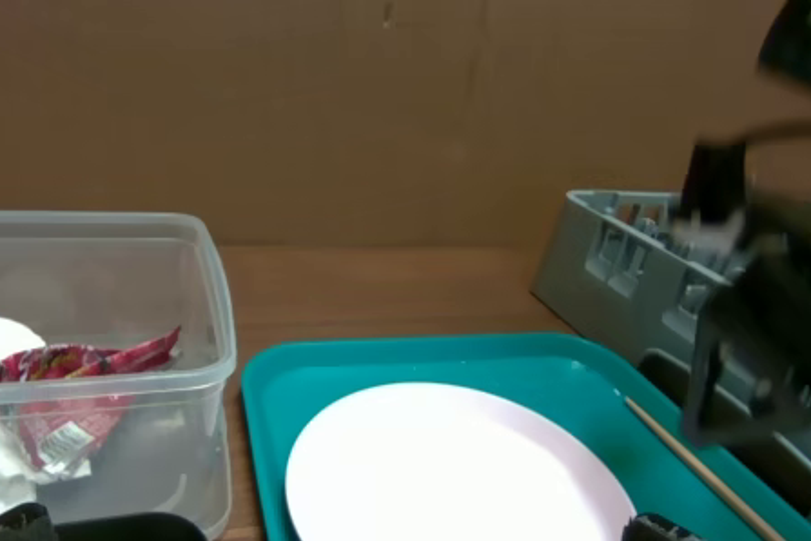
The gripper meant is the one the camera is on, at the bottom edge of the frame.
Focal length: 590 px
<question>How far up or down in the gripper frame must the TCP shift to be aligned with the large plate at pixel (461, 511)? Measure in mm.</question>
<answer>down by 157</answer>
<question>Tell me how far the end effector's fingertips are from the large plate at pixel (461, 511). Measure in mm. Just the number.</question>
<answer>243</answer>
